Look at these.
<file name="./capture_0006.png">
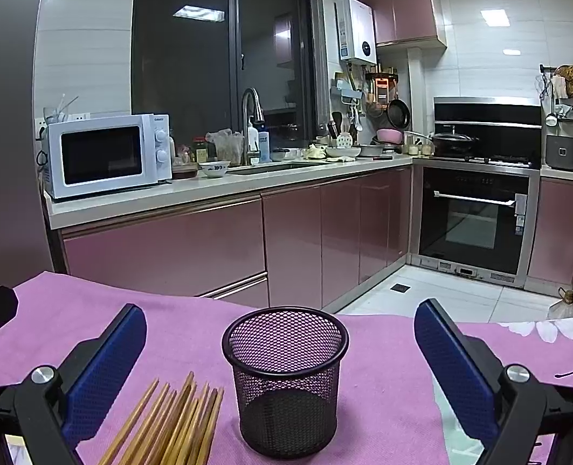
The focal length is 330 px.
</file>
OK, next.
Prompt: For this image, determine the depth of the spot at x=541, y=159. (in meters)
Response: About 1.72 m

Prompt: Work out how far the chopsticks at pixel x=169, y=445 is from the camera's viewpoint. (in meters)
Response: About 0.21 m

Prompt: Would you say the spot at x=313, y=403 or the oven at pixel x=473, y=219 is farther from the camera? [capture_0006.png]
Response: The oven at pixel x=473, y=219

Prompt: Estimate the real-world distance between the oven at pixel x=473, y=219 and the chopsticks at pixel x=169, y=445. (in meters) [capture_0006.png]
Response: About 2.16 m

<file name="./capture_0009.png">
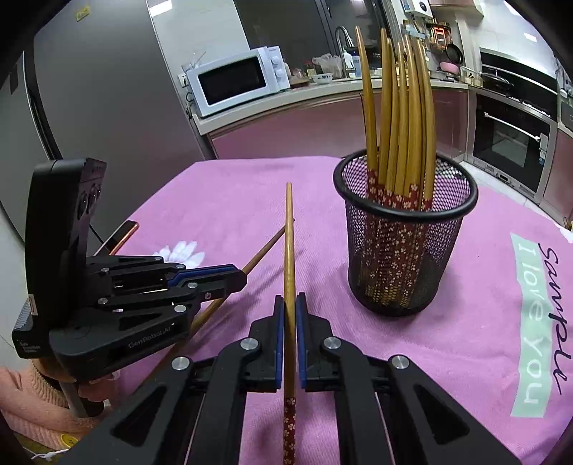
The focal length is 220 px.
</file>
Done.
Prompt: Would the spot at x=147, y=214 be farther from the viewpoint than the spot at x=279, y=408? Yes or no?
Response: Yes

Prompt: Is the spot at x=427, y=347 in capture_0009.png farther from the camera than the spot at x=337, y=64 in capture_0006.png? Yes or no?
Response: No

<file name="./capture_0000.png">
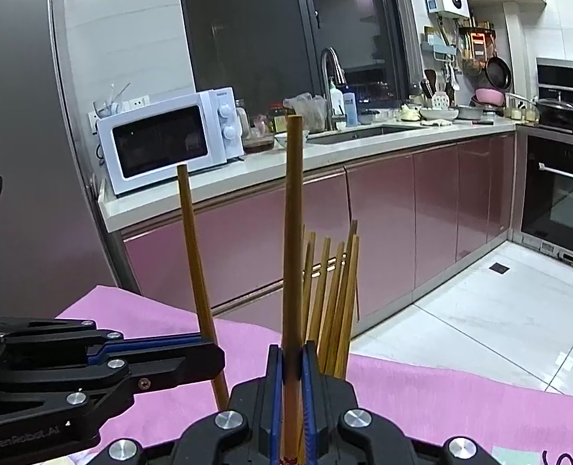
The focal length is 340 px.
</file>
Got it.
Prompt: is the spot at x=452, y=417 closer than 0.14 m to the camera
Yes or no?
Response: No

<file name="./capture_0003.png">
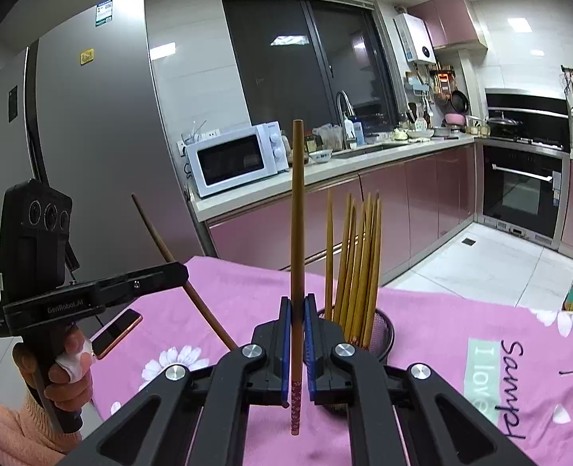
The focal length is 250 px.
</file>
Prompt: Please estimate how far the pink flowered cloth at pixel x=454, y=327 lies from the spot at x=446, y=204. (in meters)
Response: About 1.58 m

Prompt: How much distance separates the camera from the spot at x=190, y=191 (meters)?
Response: About 1.04 m

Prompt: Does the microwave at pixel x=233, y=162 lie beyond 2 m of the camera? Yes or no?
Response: No

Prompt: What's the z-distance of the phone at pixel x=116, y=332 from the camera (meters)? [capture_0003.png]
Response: About 0.39 m

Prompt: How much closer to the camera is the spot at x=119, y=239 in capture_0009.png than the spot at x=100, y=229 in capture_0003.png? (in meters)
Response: 0.28 m

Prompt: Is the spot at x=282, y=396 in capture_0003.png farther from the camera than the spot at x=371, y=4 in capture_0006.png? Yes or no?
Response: No

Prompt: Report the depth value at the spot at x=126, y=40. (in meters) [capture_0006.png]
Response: About 1.17 m

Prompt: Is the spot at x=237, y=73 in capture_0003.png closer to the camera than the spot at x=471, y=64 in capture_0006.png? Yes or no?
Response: Yes

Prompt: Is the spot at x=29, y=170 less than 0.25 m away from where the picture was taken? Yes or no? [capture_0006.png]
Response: No

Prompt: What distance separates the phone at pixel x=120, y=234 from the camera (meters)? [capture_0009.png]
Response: About 0.35 m

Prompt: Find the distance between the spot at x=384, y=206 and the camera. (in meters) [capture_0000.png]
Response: About 1.22 m

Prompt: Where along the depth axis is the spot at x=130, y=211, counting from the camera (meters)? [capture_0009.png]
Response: About 0.61 m

